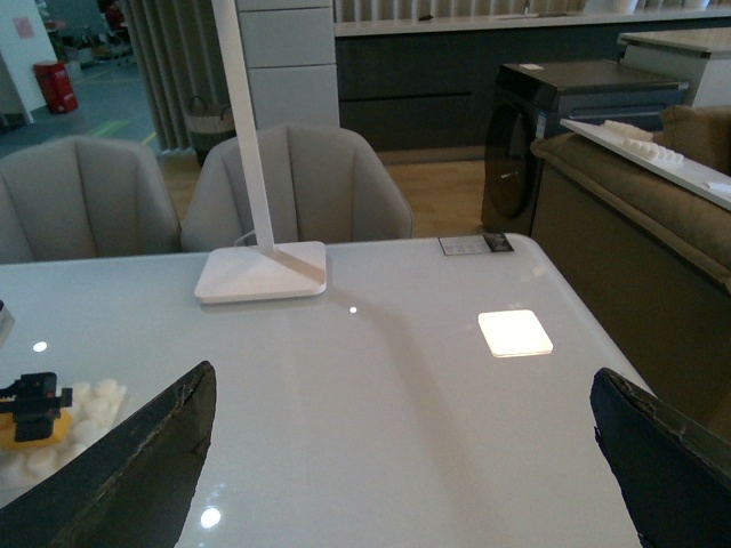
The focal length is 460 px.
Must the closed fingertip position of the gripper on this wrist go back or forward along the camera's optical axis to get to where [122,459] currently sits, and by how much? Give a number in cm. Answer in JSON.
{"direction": "back", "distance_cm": 3.1}

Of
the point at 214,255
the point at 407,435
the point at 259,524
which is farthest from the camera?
the point at 214,255

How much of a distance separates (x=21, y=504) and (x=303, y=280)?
28.03 inches

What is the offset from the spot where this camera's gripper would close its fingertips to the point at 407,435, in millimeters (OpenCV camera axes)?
(40, 157, 422)

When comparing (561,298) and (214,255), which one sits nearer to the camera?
(561,298)

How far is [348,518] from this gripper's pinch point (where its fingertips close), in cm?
40.1

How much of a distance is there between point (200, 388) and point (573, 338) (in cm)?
66.0

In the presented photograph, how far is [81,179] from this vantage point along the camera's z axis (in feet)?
3.353

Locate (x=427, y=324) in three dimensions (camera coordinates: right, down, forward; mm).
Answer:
(94, 69, 692)

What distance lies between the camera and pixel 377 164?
3.446 feet

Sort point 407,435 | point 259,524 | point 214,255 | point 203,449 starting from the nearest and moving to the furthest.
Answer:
1. point 203,449
2. point 259,524
3. point 407,435
4. point 214,255

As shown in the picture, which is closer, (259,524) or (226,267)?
(259,524)

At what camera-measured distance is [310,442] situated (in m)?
0.517

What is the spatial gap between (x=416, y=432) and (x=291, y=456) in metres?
0.143

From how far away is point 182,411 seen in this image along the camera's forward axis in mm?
82

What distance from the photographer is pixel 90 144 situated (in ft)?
3.285

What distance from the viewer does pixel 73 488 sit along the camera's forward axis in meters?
0.064

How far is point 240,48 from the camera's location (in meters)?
0.648

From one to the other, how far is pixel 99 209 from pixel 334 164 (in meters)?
0.546

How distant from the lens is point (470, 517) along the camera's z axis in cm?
43.6

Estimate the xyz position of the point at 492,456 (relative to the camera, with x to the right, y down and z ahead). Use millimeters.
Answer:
(139, 193, 495)

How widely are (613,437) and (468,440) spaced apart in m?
0.453

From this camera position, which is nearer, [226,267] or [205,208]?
[226,267]

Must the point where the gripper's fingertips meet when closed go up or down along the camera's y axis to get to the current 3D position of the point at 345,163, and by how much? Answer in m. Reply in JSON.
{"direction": "up", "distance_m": 0.291}

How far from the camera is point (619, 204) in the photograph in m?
1.330

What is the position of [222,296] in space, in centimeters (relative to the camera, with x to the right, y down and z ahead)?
(-23.3, 2.7, 74.0)
